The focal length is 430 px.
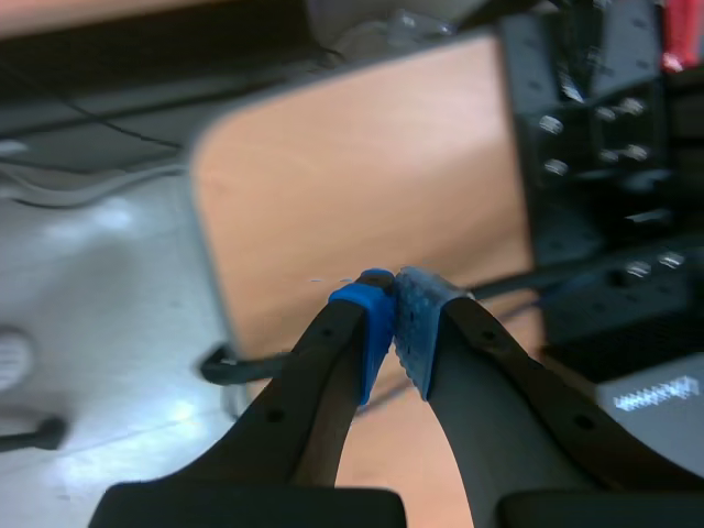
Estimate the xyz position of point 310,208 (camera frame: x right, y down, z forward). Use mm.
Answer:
(-31, -45, 305)

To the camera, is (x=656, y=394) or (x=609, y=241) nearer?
(x=656, y=394)

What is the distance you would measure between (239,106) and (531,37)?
0.692ft

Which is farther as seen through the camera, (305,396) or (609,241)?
(609,241)

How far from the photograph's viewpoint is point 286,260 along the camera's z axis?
30.8cm

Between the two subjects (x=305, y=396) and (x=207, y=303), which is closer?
(x=305, y=396)

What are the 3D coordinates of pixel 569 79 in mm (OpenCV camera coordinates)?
(154, -139, 309)

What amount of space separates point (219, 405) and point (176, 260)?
36.0 cm

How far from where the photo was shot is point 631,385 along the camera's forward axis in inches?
11.09

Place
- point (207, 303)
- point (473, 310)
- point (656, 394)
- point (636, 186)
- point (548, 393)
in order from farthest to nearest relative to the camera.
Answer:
point (207, 303), point (636, 186), point (656, 394), point (473, 310), point (548, 393)

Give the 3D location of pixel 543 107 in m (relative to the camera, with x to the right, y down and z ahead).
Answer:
(0.136, -0.120, 0.311)

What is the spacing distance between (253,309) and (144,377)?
82.4 centimetres

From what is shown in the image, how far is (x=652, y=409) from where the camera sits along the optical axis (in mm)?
288

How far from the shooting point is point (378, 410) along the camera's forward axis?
33.8 cm

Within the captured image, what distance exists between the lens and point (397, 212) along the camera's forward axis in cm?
31.5

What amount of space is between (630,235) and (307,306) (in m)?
0.26

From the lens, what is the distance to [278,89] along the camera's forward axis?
289mm

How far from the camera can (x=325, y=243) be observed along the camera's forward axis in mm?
310

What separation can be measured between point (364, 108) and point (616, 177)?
0.658ft

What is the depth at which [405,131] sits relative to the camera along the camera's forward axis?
307mm

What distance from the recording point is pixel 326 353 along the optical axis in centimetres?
8.5

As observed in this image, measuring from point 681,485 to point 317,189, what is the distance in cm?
27.1

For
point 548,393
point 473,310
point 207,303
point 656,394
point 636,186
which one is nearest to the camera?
point 548,393
